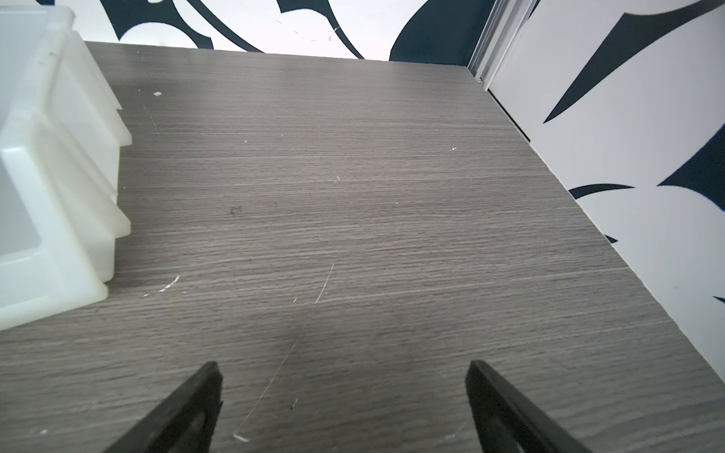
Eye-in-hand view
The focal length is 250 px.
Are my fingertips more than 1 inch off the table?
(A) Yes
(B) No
A
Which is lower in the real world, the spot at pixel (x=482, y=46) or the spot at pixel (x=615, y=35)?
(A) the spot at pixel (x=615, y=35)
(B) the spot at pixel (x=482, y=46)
B
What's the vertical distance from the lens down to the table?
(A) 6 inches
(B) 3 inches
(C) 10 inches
A
